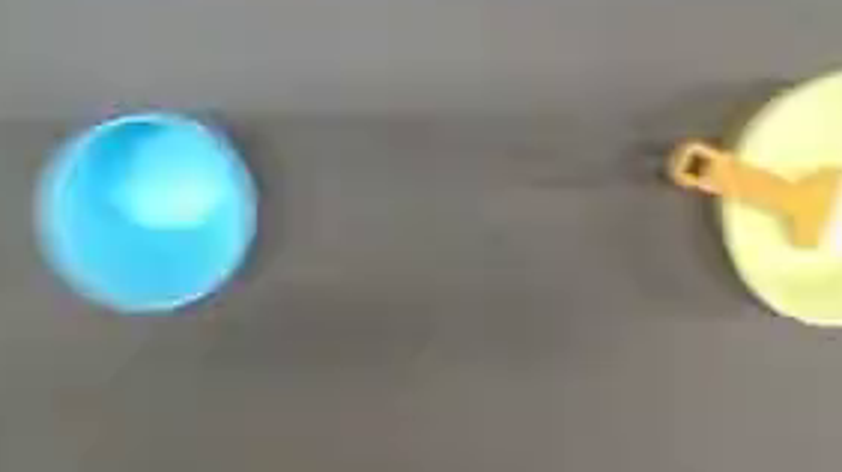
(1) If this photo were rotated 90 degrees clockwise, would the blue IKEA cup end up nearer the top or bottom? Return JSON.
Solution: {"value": "top"}
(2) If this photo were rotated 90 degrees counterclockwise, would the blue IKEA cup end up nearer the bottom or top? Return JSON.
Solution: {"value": "bottom"}
